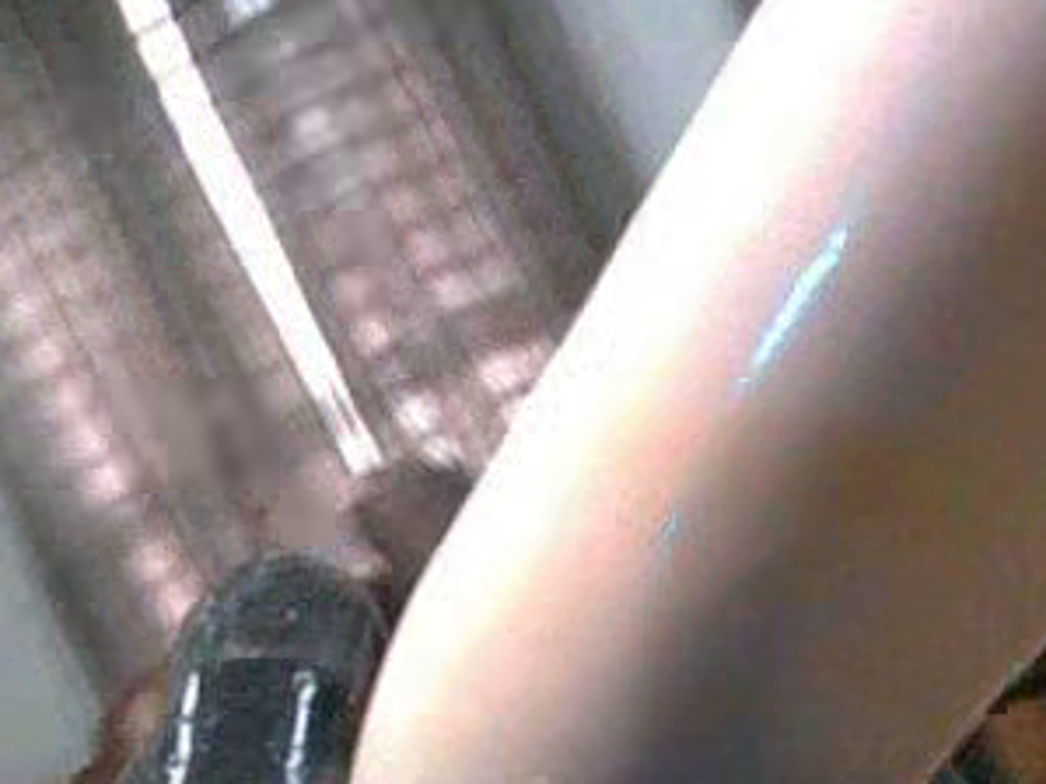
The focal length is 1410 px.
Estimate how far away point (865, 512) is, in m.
0.06
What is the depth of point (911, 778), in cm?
6.0
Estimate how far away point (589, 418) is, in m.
0.06
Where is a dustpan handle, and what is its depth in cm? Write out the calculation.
Position in the image: (848, 446)
Edges: (592, 298), (1045, 639)
Apparent size = sqrt((1045 - 592)**2 + (639 - 298)**2) = 567 px
Real size ~ 2.4 cm
Distance from the camera = focal length * real size / apparent size = 1410 * 2.4 / 567 = 6.0 cm
